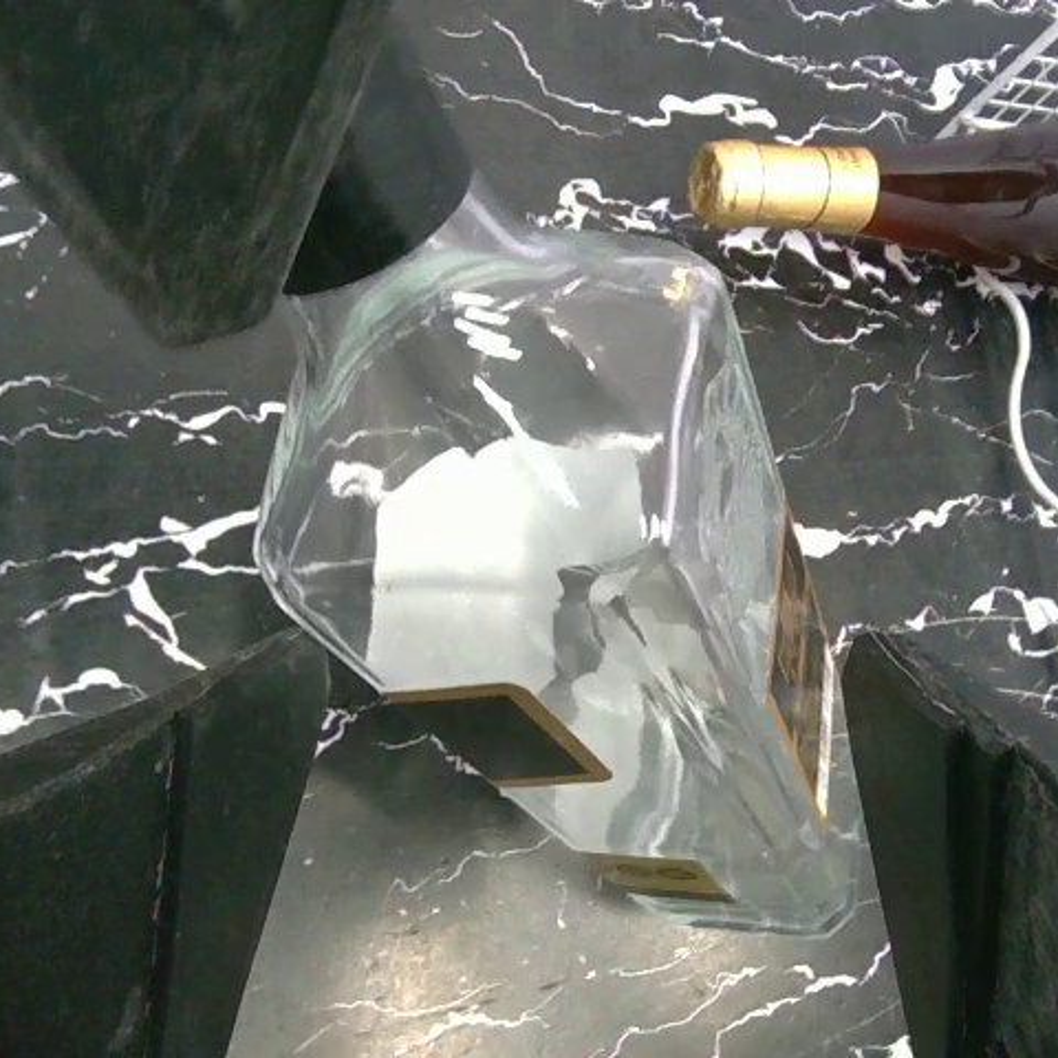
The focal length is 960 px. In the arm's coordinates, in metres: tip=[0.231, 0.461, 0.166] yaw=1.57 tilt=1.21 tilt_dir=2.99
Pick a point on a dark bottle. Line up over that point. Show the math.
Dark bottle: at (1023, 210)
Going straight down, the gripper lands at: (418, 741)
Offset right in the picture: about 0.204 m
Offset up in the picture: about 0.198 m
Picture right, in the arm's axes = (cos(yaw), sin(yaw)) = (cos(1.57), sin(1.57)) = (0.001, 1.000)
Picture up, in the arm's axes = (-sin(yaw), cos(yaw)) = (-1.000, 0.001)
Move = offset right * picture right + offset up * picture up = 0.204 * (0.001, 1.000) + 0.198 * (-1.000, 0.001) = (-0.198, 0.204) m
New position = tip + move = (0.231, 0.461) + (-0.198, 0.204) = (0.033, 0.665) m
Length of the move = sqrt((-0.198)^2 + 0.204^2) = 0.284 m
Lined up before the move (within 0.02 m)? 0.284 >= 0.02, so no
